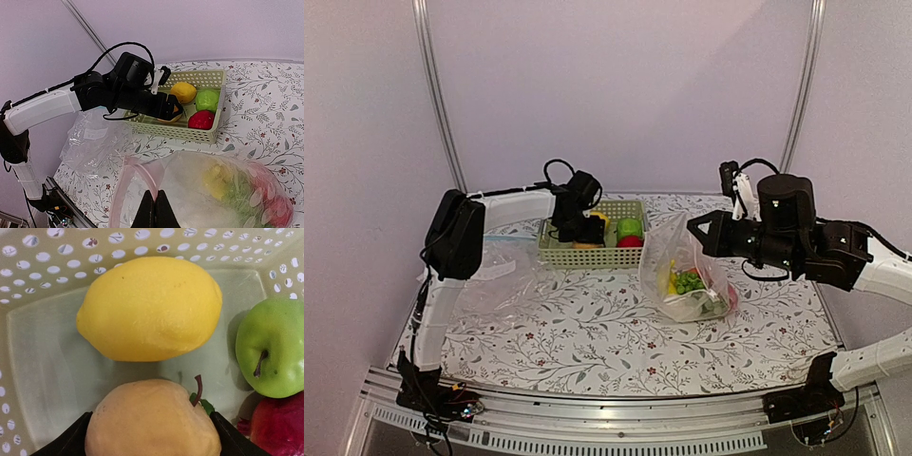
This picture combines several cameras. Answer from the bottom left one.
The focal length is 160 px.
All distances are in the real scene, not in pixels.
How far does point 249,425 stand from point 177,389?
0.094 metres

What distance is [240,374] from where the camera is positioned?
0.430ft

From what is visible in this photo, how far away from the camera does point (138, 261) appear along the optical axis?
7.0 centimetres

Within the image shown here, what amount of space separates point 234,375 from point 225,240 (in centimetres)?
11.2

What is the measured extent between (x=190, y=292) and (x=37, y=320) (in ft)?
0.411

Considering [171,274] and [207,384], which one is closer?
[171,274]

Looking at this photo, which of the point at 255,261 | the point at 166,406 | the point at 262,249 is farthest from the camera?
the point at 255,261

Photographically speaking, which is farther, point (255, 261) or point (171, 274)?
point (255, 261)

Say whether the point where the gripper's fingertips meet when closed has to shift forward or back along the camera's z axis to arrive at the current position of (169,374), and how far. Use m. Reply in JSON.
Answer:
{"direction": "forward", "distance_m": 0.031}

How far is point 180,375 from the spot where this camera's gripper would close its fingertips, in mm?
46

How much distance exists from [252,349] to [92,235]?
0.409ft

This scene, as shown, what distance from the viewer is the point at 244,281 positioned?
0.140 m

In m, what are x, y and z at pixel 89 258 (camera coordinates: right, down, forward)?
(-0.038, -0.051, 0.088)

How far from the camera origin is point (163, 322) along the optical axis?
0.232 feet

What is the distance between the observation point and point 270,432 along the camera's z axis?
0.269ft

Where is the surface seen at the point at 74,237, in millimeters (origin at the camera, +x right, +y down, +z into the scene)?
(-40, -54, 67)

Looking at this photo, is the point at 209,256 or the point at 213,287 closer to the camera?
the point at 213,287

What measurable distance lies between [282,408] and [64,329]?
7.12 inches

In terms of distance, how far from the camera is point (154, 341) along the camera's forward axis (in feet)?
0.239

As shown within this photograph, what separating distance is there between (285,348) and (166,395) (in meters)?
0.075

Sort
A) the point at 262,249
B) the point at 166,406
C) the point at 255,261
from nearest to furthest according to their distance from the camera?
1. the point at 166,406
2. the point at 262,249
3. the point at 255,261

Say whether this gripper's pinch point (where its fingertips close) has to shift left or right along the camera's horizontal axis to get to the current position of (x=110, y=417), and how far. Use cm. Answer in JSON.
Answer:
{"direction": "left", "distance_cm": 1.8}

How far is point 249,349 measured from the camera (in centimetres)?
10.2

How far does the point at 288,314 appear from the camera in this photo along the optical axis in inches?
2.91

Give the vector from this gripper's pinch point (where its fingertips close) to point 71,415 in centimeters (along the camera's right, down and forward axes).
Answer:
(-6.6, 1.2, 2.1)

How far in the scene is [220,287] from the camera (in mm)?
135

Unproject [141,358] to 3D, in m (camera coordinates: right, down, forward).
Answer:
(-0.005, 0.009, 0.080)
